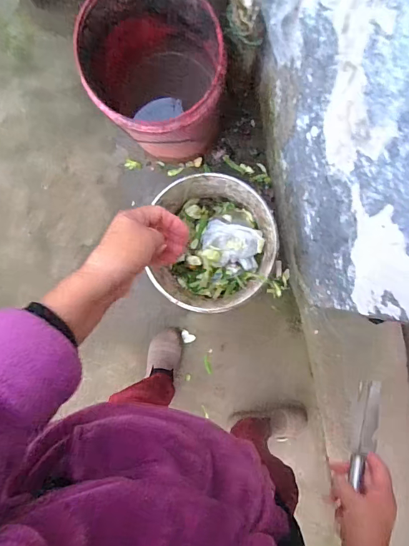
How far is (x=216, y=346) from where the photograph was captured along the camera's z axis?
4.095ft

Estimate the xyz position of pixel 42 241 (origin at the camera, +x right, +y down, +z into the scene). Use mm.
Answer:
(-477, -88, 1239)

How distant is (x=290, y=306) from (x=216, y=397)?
0.37m

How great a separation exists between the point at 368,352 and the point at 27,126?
3.897ft

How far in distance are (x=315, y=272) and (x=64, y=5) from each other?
3.316 feet

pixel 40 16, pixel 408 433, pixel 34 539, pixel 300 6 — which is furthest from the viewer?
pixel 40 16

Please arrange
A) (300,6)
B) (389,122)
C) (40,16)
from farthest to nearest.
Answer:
(40,16) → (300,6) → (389,122)

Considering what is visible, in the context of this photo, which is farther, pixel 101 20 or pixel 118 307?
pixel 118 307

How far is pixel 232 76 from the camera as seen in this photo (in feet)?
3.67

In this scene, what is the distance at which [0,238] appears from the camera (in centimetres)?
126.1

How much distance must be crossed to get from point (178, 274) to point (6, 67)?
2.575 feet

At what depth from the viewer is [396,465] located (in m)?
1.05

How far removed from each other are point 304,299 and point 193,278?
0.31 metres

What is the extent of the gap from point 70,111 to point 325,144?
0.85 metres

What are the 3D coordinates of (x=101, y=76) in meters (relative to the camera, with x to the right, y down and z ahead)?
(-0.236, -0.453, 0.993)

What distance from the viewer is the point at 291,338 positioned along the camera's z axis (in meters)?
1.22

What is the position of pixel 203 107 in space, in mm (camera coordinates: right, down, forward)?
(0, -349, 887)

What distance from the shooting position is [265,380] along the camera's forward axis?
4.068 feet

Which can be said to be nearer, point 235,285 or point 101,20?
point 101,20

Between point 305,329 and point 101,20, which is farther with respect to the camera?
point 305,329

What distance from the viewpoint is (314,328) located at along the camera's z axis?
107.4 cm

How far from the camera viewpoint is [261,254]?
106.5cm

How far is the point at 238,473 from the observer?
398mm
